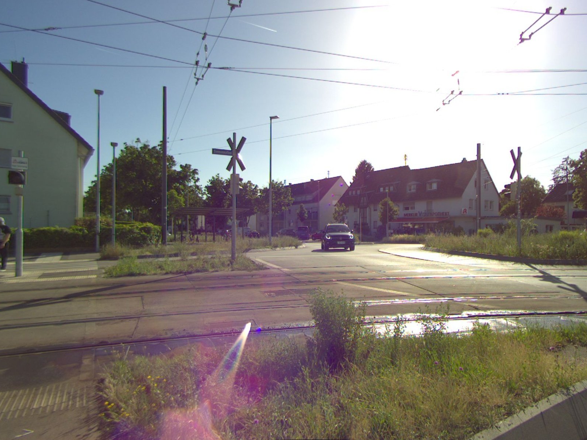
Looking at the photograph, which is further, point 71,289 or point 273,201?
point 273,201

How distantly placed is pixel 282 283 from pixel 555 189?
81376mm

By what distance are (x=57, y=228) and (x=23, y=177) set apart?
256 inches

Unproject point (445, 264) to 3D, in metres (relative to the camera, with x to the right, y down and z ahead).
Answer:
(5.49, 1.53, 12.69)

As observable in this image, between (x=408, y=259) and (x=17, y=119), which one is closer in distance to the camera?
(x=408, y=259)

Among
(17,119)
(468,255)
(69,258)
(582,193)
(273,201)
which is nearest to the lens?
(468,255)

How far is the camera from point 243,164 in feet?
44.3

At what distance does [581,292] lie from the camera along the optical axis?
7.68m

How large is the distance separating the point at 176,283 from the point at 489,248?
13431 millimetres

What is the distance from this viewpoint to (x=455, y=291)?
25.6 ft

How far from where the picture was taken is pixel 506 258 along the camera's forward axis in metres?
14.1

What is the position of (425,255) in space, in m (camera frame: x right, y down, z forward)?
(5.66, 1.46, 15.14)

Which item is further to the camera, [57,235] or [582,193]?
[582,193]

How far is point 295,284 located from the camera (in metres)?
8.80

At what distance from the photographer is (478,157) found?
48843 millimetres

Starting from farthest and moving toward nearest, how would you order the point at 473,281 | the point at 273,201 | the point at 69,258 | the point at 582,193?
the point at 273,201
the point at 582,193
the point at 69,258
the point at 473,281

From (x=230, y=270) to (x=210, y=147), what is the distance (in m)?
4.59

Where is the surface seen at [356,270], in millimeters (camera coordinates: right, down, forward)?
(1980, 1521, 11194)

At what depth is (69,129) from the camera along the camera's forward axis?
25.2m

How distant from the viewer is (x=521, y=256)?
45.8ft

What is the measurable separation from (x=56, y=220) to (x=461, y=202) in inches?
1723

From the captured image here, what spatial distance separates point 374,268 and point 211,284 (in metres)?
5.49

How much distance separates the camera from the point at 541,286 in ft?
27.3
